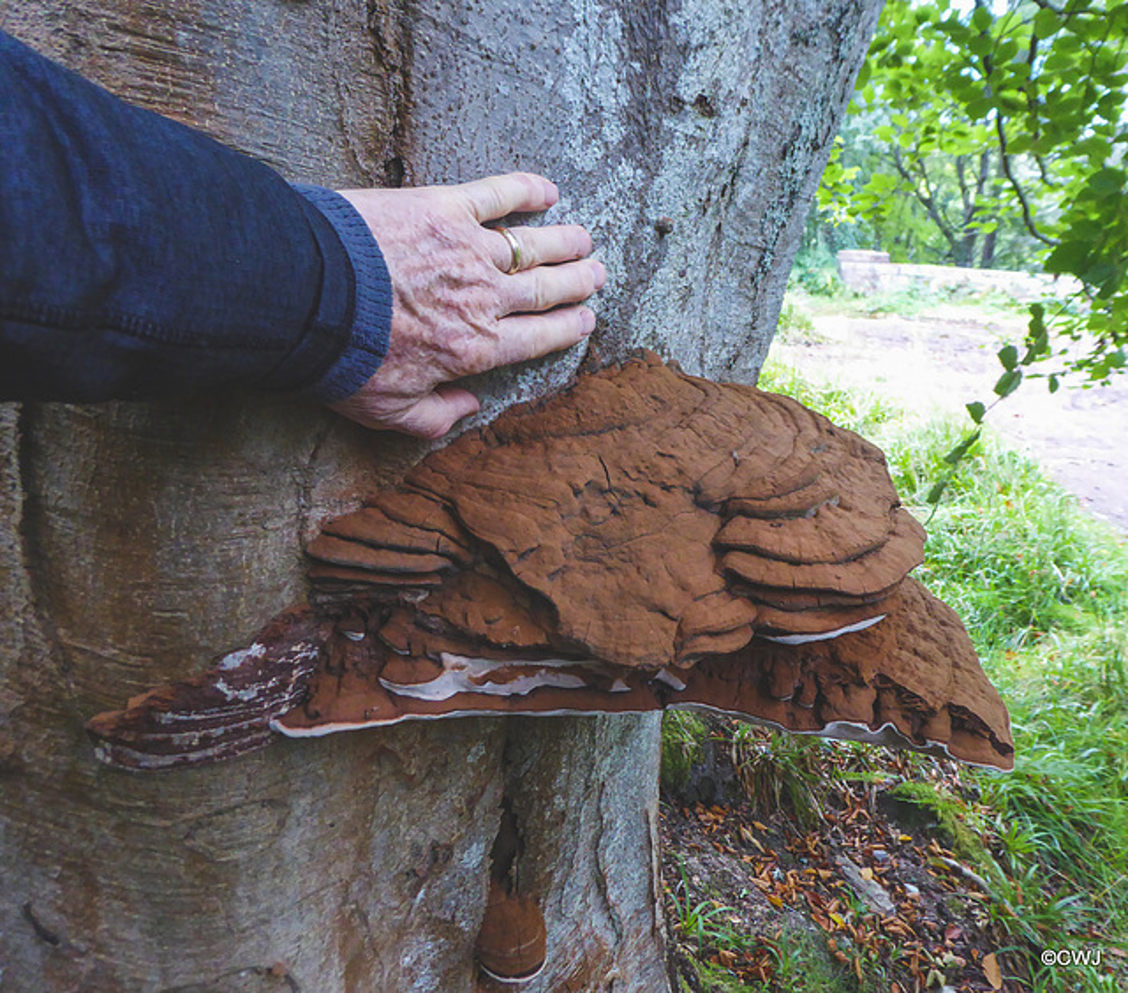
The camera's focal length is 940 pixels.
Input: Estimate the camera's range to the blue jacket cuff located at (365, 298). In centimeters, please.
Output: Approx. 52 cm.
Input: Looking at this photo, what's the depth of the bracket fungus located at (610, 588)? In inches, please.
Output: Approx. 22 in.
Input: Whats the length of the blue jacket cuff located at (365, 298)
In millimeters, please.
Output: Approx. 107 mm.
